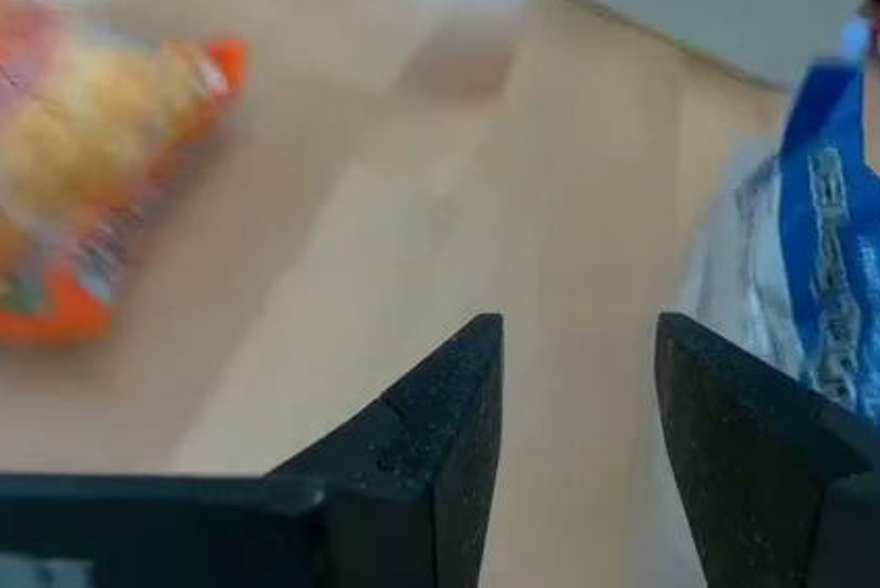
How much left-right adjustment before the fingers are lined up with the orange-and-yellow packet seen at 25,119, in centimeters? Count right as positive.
-15.4

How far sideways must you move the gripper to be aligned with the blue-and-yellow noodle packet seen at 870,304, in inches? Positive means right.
2.8

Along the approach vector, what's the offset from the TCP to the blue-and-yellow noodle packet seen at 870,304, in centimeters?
4.0

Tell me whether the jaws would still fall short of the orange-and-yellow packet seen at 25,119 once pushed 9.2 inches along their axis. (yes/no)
No.

